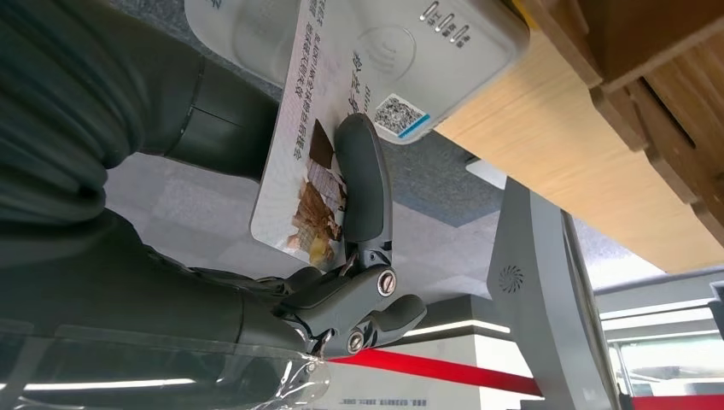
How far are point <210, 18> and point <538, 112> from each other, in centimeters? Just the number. 18.2
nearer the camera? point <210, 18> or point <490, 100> point <210, 18>
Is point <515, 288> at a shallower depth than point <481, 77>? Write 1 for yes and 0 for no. 0
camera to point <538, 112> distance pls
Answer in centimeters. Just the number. 21.8
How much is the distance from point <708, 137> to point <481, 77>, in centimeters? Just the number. 8.9
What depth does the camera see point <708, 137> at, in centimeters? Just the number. 14.0
